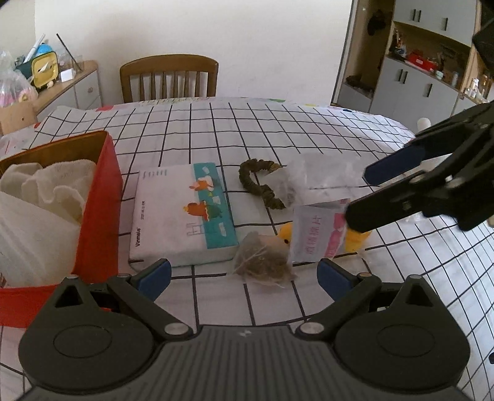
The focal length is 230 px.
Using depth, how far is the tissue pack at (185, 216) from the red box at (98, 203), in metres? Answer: 0.071 metres
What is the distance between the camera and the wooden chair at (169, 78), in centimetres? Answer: 90.4 centimetres
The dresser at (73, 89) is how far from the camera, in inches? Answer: 22.8 inches
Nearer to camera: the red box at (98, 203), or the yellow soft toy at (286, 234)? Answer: The red box
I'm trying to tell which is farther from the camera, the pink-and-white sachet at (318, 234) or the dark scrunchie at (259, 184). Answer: The dark scrunchie
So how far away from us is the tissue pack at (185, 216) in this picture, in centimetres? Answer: 18.5 centimetres
